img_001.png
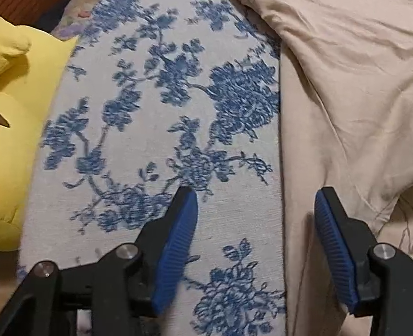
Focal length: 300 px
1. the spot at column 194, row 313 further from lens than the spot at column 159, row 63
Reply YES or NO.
NO
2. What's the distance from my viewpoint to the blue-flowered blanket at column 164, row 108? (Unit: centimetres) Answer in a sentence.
It's roughly 17.7 centimetres from the lens.
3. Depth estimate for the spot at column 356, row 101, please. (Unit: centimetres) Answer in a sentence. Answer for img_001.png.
The spot at column 356, row 101 sits about 16.7 centimetres away.
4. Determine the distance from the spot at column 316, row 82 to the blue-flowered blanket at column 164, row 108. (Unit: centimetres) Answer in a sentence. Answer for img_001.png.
It comes to 9.6 centimetres.
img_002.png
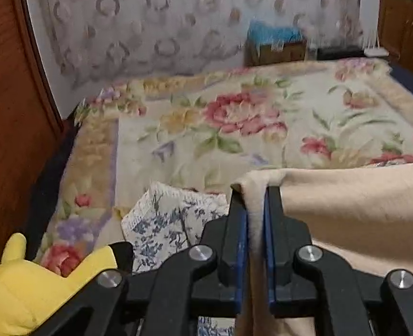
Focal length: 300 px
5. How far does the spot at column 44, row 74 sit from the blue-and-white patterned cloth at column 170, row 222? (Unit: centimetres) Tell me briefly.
Around 74.4 centimetres.
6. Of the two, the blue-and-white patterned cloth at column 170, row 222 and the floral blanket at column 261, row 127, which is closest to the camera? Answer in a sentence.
It's the blue-and-white patterned cloth.
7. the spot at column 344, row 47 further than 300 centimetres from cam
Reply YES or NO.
NO
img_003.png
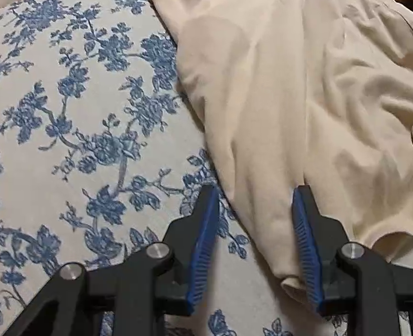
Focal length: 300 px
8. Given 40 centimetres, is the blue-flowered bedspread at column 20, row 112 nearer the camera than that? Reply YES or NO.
YES
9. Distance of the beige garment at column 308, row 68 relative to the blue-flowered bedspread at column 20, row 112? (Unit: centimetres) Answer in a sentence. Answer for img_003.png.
That's roughly 20.1 centimetres.
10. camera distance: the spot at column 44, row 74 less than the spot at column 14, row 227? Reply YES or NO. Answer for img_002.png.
NO
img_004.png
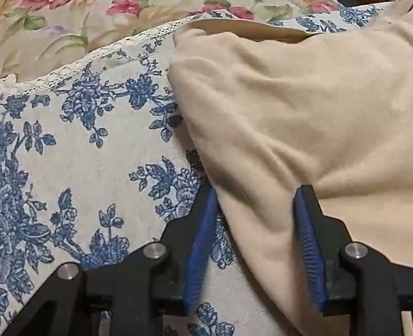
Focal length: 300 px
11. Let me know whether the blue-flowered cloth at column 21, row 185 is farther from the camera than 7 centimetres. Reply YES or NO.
YES
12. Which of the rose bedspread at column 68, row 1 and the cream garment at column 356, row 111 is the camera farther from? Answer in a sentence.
The rose bedspread is further.
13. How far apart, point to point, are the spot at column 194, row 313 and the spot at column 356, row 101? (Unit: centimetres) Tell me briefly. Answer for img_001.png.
15.4 centimetres or so.
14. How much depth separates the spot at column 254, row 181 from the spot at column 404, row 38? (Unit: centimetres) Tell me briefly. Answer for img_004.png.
Something like 2.1 centimetres.
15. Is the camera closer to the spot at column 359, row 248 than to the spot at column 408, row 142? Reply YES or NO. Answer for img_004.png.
YES
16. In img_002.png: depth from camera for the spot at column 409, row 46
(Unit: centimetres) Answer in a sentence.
I'd estimate 153.5 centimetres.
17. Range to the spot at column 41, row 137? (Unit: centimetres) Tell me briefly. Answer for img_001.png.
Looks like 17.0 centimetres.
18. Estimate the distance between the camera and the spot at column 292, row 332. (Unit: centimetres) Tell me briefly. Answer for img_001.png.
Depth: 10.4 centimetres.
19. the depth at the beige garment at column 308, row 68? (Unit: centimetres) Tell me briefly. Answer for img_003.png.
Estimated at 17.5 centimetres.
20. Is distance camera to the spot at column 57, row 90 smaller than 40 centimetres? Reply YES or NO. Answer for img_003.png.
YES
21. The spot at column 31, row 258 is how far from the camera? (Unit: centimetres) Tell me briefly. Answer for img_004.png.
Around 11.9 centimetres.
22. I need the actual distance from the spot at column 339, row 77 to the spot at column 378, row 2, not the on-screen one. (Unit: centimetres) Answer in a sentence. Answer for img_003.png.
It comes to 14.0 centimetres.
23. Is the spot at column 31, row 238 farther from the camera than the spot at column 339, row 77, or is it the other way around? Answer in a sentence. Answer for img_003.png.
That would be the spot at column 339, row 77.
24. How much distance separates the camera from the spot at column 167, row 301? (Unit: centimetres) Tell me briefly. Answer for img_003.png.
Roughly 7.4 centimetres from the viewpoint.
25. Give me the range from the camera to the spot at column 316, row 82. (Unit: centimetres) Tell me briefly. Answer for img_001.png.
Roughly 17.0 centimetres.
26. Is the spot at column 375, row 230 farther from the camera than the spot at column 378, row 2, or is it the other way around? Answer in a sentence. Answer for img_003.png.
The spot at column 378, row 2 is farther.
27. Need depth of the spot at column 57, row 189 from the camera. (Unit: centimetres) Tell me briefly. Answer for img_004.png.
Roughly 13.5 centimetres from the viewpoint.
